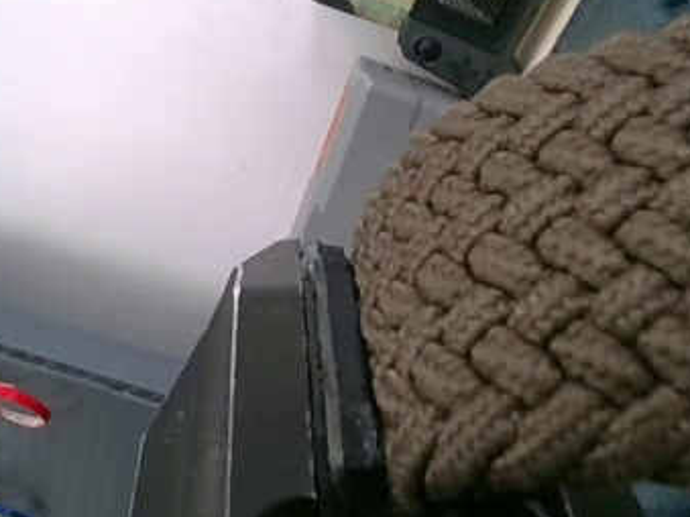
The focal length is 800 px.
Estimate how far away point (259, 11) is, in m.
0.731
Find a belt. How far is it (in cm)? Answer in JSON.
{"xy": [678, 271], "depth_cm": 5.8}
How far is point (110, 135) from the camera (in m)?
0.857
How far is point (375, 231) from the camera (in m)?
0.073
